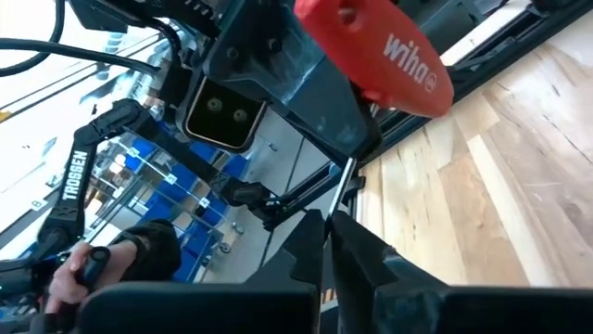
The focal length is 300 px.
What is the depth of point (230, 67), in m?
0.125
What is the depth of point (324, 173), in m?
0.631
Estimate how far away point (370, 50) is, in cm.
8.5
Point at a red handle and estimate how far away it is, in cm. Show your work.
Location: (380, 51)
Endpoints: (348, 76), (411, 20)
Size in the image = √((411 − 348)² + (76 − 20)²) = 84 px
True size ≈ 2.5 cm
Depth = focal length × true size / size in the image = 300 × 2.5 / 84 = 8.9 cm
